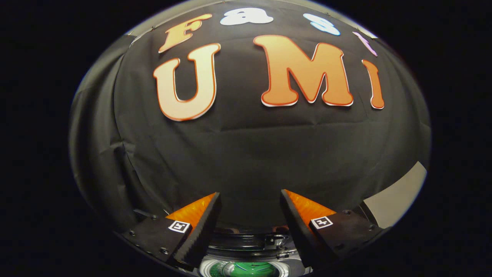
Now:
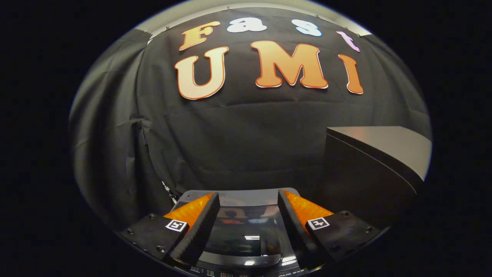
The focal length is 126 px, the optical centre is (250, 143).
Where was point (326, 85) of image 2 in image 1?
[351, 101]
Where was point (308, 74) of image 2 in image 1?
[332, 85]
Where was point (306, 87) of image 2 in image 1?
[329, 105]
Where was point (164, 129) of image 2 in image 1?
[151, 153]
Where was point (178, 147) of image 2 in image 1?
[169, 173]
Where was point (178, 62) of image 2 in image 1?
[157, 69]
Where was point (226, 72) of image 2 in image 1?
[217, 82]
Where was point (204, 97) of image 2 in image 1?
[191, 118]
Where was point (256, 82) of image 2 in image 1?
[262, 97]
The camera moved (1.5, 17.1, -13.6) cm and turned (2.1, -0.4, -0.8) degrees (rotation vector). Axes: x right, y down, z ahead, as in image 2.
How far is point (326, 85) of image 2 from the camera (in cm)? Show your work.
Same point in image 1: (351, 101)
Lens distortion: too large to triangulate
Depth by eye ~ 49.7 cm
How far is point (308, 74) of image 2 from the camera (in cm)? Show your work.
Same point in image 1: (332, 85)
Lens distortion: too large to triangulate
Depth by eye ~ 48.8 cm
